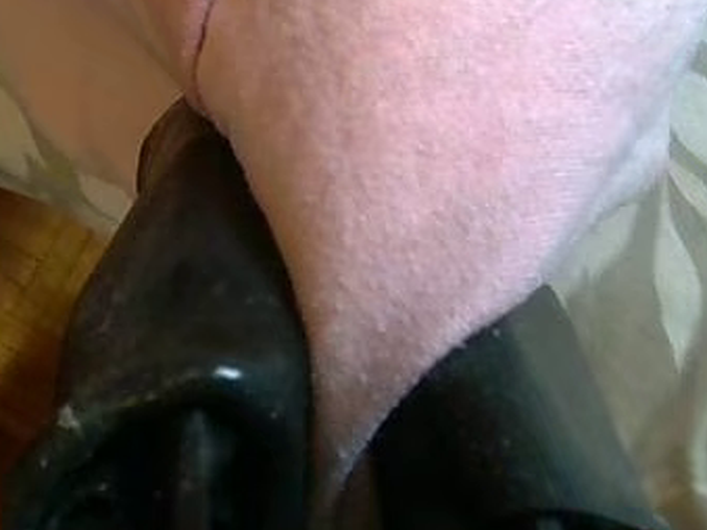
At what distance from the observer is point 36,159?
0.280m

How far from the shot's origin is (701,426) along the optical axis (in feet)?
1.026

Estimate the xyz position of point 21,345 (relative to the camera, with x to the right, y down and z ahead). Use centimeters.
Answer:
(-28.7, 7.0, 70.0)

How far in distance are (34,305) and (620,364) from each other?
541 millimetres

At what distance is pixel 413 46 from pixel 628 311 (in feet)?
0.864

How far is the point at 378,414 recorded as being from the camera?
0.188ft

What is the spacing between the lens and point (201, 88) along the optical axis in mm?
61

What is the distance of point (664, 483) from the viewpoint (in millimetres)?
310

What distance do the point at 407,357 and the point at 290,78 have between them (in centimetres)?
2.0

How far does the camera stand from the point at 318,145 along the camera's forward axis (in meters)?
0.055

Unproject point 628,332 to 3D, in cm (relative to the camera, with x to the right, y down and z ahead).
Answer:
(9.4, 2.3, 30.2)

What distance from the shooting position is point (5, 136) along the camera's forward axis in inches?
11.00

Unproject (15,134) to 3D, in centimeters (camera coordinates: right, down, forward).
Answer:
(-11.8, -4.5, 27.7)

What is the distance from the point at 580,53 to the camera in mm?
59

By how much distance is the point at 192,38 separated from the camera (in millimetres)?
60
